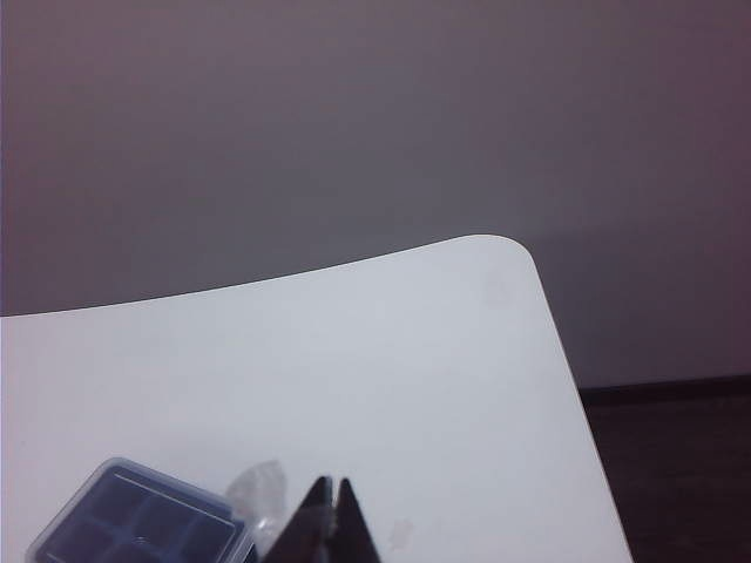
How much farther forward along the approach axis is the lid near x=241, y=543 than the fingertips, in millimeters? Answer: 93 millimeters
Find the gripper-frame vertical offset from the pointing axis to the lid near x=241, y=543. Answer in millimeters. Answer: 166 millimeters down
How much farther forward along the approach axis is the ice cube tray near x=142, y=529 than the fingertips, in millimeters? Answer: 106 millimeters
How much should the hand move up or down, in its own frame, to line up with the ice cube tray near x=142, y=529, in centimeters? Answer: 17.6 centimeters down
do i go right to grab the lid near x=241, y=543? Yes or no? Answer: no
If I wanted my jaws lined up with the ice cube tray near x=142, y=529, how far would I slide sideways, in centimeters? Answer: 11.9 centimeters left
